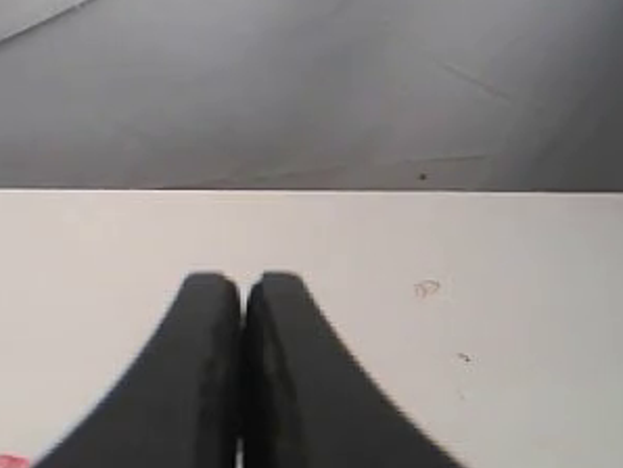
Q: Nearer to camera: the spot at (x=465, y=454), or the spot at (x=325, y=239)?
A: spot at (x=465, y=454)
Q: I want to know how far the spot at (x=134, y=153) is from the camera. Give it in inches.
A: 40.0
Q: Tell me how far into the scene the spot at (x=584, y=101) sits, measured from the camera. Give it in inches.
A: 38.8
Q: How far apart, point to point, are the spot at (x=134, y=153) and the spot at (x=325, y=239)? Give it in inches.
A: 16.3
